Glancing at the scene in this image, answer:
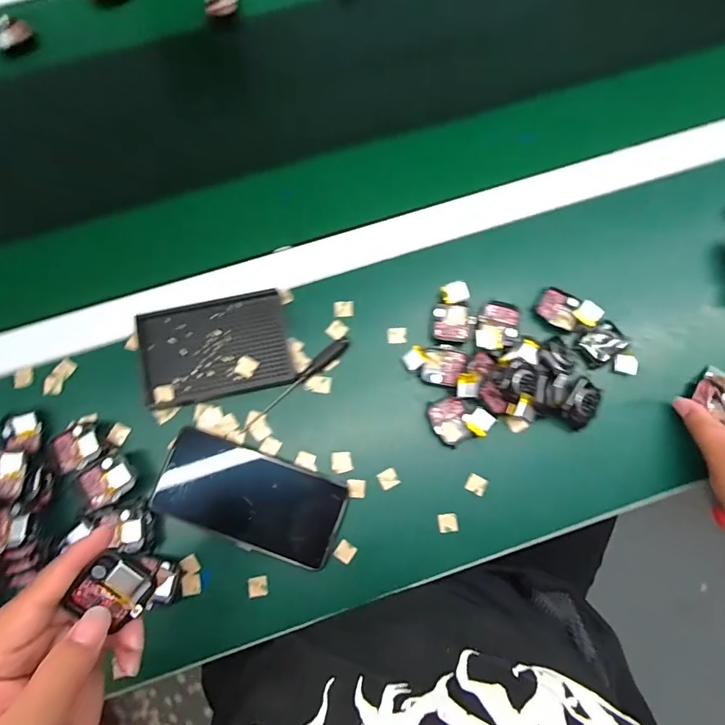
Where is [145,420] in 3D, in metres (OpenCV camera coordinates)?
(-0.206, 0.055, 0.415)

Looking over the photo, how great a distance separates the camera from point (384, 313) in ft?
1.413

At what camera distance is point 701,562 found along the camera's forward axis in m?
0.653

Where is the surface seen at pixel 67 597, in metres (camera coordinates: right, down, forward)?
(-0.160, 0.128, 0.237)

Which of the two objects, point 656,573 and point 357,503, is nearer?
point 357,503

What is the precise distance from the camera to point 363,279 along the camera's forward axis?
0.435 metres

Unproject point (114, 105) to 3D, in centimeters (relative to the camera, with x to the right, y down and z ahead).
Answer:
(-35.0, -36.3, 61.7)

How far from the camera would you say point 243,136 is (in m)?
0.924

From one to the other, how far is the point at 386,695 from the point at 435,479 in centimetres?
17.4

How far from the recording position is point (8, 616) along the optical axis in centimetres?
22.0

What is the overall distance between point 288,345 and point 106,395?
0.183 metres

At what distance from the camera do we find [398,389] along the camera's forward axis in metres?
0.415

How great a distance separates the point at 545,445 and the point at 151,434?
37.2cm

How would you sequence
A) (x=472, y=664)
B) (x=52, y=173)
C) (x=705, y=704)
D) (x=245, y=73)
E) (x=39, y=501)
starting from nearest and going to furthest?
(x=472, y=664) → (x=39, y=501) → (x=52, y=173) → (x=705, y=704) → (x=245, y=73)

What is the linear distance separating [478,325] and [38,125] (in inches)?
21.76

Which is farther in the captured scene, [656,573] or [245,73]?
[245,73]

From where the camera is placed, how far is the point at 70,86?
1.782ft

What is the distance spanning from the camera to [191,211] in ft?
1.619

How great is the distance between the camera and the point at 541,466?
409mm

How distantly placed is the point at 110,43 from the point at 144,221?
0.947 feet

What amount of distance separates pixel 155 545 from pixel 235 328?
20.6cm

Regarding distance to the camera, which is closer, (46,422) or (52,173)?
(46,422)

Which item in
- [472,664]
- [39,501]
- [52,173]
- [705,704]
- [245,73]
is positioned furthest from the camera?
[245,73]
